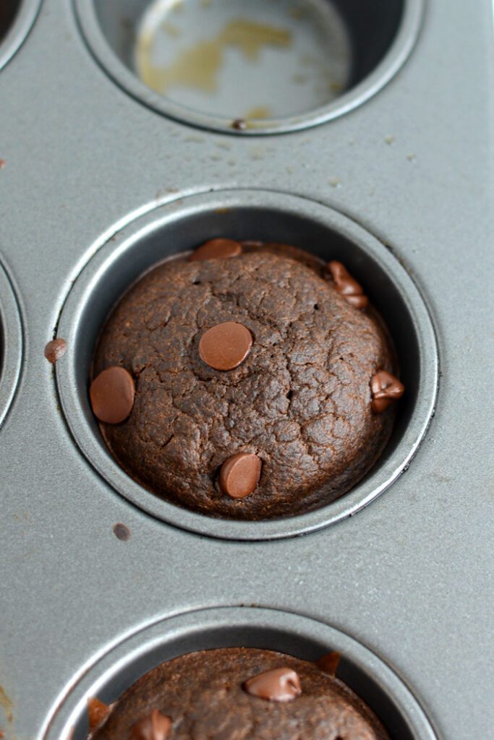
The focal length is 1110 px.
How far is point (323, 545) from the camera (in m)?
0.208
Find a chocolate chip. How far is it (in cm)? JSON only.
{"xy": [275, 685], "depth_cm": 19.3}
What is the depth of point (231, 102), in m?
0.279
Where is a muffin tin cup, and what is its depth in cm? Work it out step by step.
Pixel: (281, 228)
Edges: (65, 303), (435, 368)
Size in pixels = √((435 - 65)² + (368 - 303)²) = 376 px
Real size ≈ 7.9 cm
Distance = focal length · real size / size in pixels = 1110 · 7.9 / 376 = 23.3 cm
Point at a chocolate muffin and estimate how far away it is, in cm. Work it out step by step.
Pixel: (246, 381)
Edges: (95, 372), (401, 390)
Size in pixels = √((401 - 95)² + (390 - 372)²) = 307 px
Real size ≈ 6.0 cm
Distance = focal length · real size / size in pixels = 1110 · 6.0 / 307 = 21.7 cm
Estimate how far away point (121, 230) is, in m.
0.235
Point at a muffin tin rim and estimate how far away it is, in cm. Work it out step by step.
Pixel: (194, 518)
Edges: (67, 299), (423, 435)
Size in pixels = √((423 - 67)² + (435 - 299)²) = 381 px
Real size ≈ 7.6 cm
Distance = focal length · real size / size in pixels = 1110 · 7.6 / 381 = 22.1 cm
